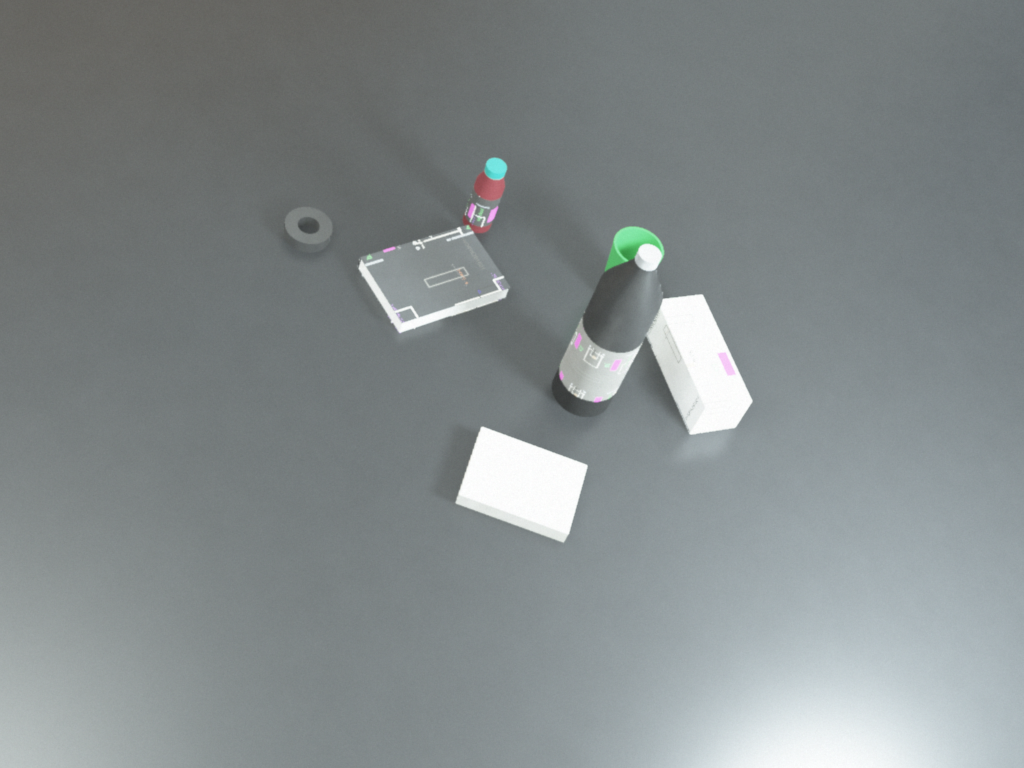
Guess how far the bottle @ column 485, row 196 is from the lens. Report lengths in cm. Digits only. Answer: 235
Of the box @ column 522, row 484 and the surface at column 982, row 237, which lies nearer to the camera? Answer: box @ column 522, row 484
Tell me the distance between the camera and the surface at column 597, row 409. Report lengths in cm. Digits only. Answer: 226
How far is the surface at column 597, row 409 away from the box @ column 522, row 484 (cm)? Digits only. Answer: 18
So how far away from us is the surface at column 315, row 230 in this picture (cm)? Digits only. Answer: 234
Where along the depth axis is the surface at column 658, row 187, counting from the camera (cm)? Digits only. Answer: 257
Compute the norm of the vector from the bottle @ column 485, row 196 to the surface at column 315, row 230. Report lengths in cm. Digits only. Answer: 25
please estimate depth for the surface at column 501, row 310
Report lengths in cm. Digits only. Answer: 234
